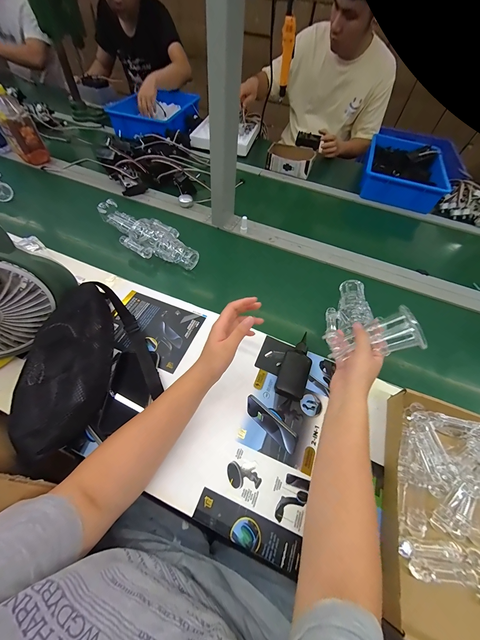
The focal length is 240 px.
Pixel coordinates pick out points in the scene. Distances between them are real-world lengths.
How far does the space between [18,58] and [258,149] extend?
155.6 cm

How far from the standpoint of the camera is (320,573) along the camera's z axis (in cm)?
27.4

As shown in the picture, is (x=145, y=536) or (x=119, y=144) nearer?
(x=145, y=536)

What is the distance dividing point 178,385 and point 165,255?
383mm

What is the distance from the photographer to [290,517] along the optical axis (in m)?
0.364

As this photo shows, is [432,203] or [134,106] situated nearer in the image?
[432,203]

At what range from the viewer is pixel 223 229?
75.3 centimetres

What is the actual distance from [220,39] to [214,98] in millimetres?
81

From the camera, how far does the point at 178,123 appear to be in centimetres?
102.0

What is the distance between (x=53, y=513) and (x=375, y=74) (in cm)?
158.3

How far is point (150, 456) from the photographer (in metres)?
0.341

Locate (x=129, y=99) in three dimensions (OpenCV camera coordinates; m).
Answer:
(-0.509, -1.014, 1.123)

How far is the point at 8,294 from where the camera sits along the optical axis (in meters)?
0.385

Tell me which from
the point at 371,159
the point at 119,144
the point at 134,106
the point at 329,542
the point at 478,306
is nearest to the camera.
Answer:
the point at 329,542

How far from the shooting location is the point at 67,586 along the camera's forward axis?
217 mm

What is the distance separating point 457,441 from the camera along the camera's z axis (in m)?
0.424

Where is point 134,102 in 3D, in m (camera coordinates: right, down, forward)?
(-0.494, -1.016, 1.143)

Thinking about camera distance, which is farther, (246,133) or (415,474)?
(246,133)

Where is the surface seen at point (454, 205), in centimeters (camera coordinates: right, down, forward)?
(76.5, -40.9, 87.0)

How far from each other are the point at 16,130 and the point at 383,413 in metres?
1.296

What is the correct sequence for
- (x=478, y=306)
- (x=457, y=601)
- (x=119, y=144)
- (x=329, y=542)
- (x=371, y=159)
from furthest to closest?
(x=371, y=159) → (x=119, y=144) → (x=478, y=306) → (x=457, y=601) → (x=329, y=542)

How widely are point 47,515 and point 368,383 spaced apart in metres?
0.426

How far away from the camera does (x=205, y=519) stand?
14.07 inches
